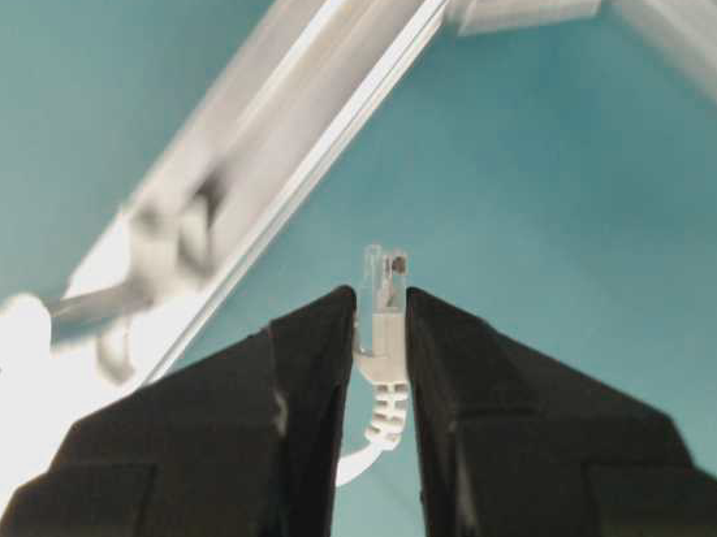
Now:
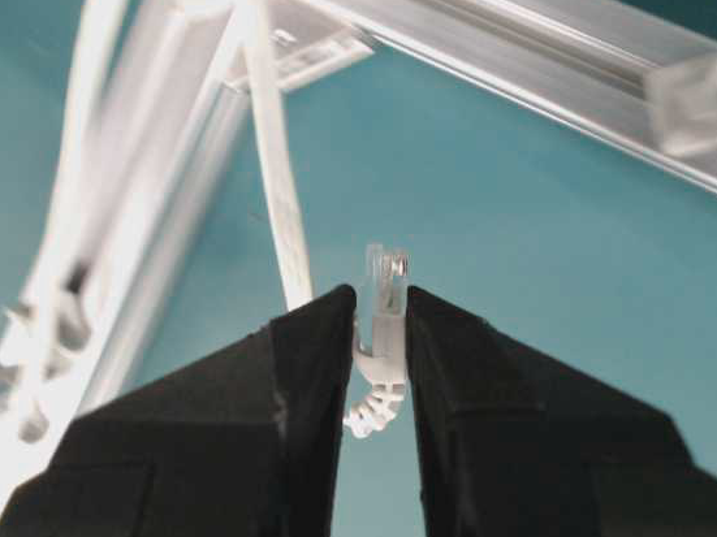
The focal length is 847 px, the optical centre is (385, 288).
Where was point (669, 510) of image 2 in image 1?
on the gripper
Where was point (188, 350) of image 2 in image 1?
[294, 294]
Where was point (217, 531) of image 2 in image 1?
on the gripper
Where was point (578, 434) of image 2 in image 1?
on the gripper
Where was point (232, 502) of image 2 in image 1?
on the gripper
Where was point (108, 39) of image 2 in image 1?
out of view
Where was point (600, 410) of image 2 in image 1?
on the gripper
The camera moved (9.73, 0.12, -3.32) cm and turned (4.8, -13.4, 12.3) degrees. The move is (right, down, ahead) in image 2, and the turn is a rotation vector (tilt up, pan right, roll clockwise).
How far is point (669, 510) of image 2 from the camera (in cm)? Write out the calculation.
Same point in image 1: it moves with the camera, so can't triangulate
Estimated depth: about 7.1 cm
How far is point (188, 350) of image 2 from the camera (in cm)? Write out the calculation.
Same point in image 1: (294, 294)
Lens distortion: small
Corrected for the turn = (294, 294) rotated by (-4.8, 13.4, -12.3) degrees = (503, 363)
Parallax in x = 503 - 188 = 315 px
Pixels from centre = 503 - 385 = 118 px
Depth = (focal length * move right - pixels from centre * move ahead) / parallax = (847 * 9.73 - 118 * (-3.32)) / 315 = (8241.31 - (-391.76)) / 315 = 8633.07 / 315 = 27.4 cm
